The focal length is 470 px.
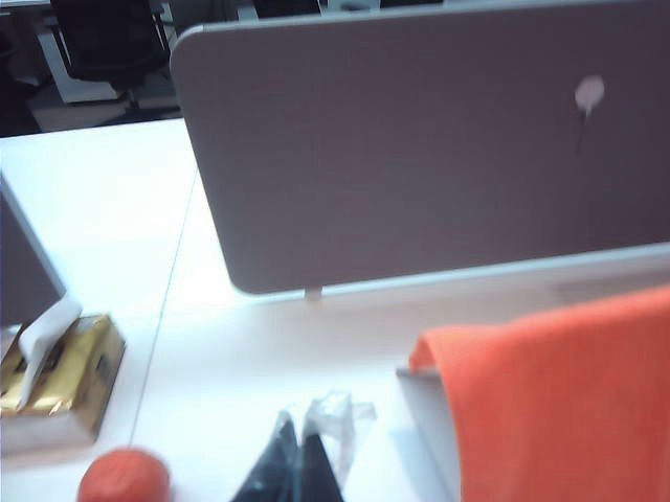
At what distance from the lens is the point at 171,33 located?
3319mm

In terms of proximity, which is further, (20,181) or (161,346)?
(20,181)

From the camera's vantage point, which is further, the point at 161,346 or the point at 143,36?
the point at 143,36

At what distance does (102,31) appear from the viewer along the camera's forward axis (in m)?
2.466

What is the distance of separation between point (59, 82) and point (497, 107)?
11.721 ft

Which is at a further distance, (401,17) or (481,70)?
(481,70)

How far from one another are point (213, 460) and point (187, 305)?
0.773 feet

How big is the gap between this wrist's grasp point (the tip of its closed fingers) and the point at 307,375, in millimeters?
452

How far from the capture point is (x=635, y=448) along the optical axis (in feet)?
1.041

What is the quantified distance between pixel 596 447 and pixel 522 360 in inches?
3.88

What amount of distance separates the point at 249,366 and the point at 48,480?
216 millimetres

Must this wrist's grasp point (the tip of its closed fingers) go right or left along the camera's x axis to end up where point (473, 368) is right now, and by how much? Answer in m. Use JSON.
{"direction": "right", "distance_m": 0.082}

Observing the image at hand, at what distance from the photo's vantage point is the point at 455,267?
2.046ft

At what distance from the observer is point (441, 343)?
0.899ft

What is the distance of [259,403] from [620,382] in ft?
1.144

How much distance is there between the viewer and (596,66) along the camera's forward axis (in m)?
0.473

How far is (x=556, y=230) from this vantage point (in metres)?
0.605

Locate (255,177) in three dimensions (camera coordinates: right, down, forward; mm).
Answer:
(-93, -79, 502)

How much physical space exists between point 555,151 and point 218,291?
0.460 metres

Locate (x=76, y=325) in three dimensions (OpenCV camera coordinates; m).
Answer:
(-0.297, 0.082, 0.531)

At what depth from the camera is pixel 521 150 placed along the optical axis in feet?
1.717

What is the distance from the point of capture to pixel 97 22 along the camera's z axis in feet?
7.982

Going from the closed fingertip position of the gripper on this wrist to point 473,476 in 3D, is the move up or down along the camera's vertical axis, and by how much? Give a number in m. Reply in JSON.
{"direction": "down", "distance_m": 0.099}

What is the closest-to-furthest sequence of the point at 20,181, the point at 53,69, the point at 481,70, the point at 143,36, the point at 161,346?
1. the point at 481,70
2. the point at 161,346
3. the point at 20,181
4. the point at 143,36
5. the point at 53,69

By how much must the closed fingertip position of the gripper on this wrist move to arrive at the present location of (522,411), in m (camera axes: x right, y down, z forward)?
(0.116, 0.057, 0.189)

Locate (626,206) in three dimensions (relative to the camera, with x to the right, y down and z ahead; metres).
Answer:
(0.351, -0.057, 0.593)

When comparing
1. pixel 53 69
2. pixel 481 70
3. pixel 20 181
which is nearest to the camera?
pixel 481 70
